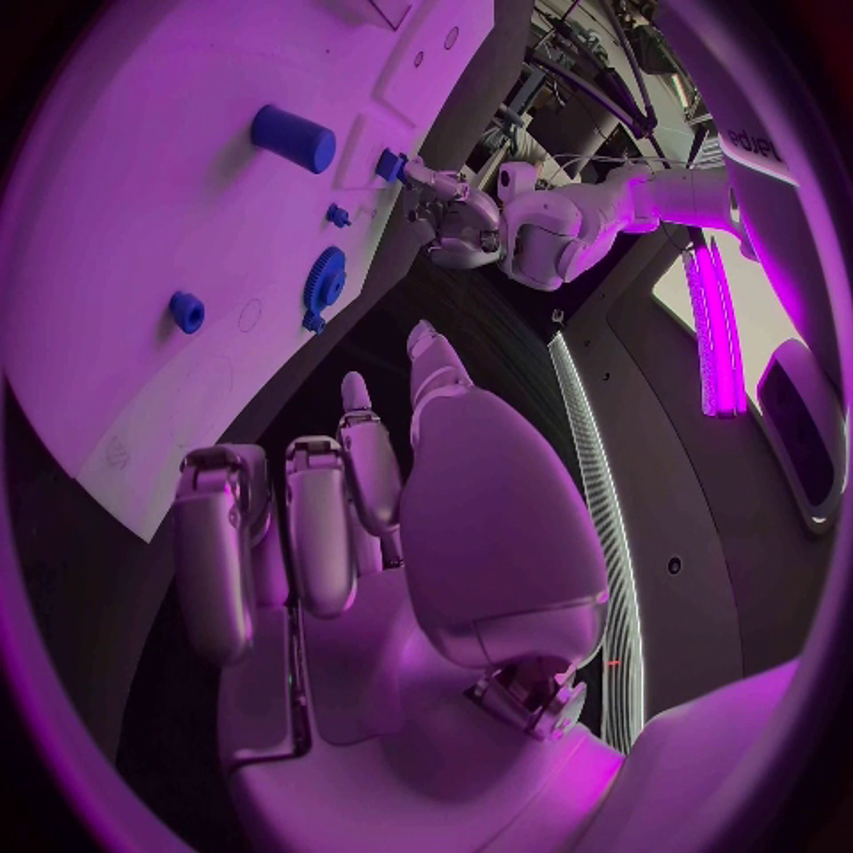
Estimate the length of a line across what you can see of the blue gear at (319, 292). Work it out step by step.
True size ≈ 7.5 cm
Endpoints: (304, 326), (340, 250)
Apparent size = √((340 − 304)² + (326 − 250)²) = 84 px
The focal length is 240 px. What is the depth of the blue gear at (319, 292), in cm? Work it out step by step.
Distance = focal length × true size ÷ apparent size = 240 × 7.5 ÷ 84 = 21.4 cm
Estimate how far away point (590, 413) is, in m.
1.766
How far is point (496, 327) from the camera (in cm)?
174.0
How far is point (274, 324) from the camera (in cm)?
18.5
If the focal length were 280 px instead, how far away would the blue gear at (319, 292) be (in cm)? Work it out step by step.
Distance = focal length × true size ÷ apparent size = 280 × 7.5 ÷ 84 = 25.0 cm
